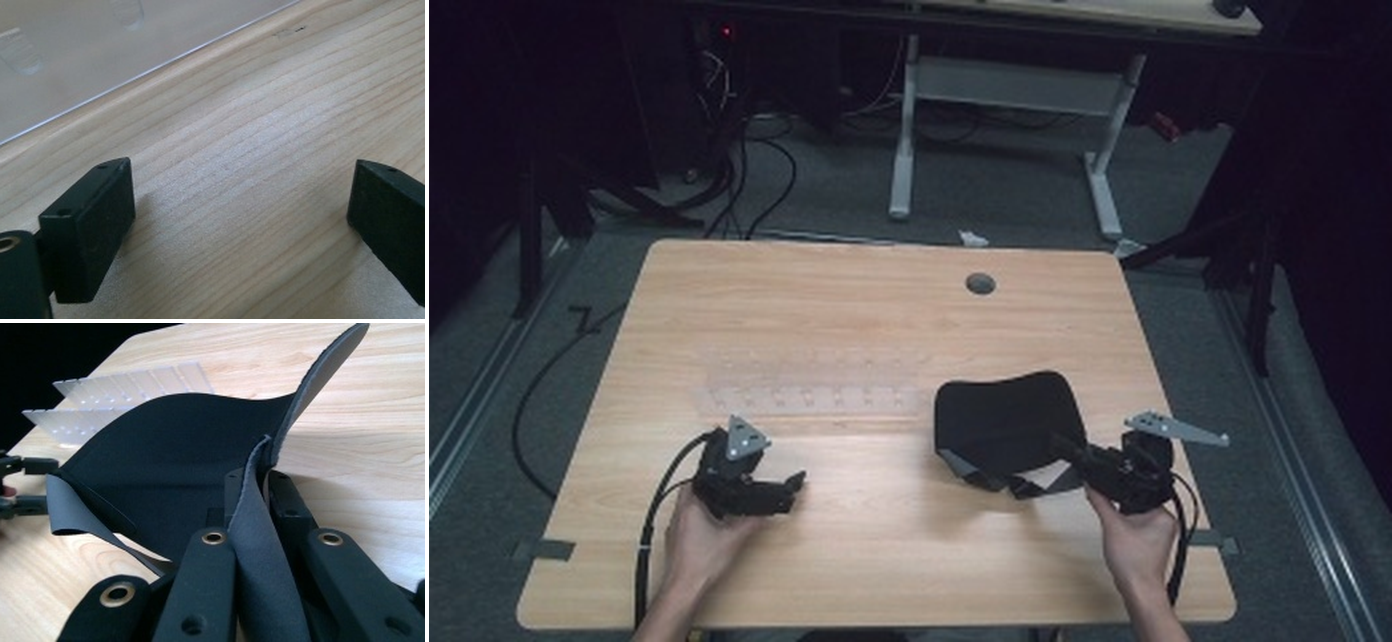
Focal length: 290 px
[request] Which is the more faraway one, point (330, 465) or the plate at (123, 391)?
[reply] plate at (123, 391)
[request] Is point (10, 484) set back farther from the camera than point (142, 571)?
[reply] yes
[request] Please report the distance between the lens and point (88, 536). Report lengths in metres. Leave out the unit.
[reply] 0.296
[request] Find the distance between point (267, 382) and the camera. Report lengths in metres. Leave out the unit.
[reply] 0.328
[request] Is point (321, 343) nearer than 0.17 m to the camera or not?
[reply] no
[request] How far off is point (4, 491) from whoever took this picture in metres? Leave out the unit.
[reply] 0.371
